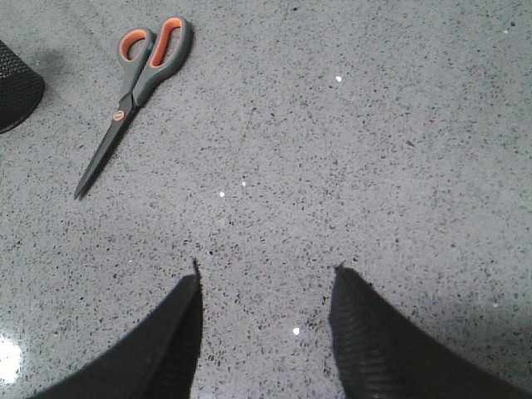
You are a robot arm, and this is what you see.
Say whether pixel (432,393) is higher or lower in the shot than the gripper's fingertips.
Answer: lower
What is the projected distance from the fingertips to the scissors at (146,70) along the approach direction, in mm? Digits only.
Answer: 294
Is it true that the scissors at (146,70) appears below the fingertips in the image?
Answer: no
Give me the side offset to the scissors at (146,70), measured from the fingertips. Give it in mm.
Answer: left: 109
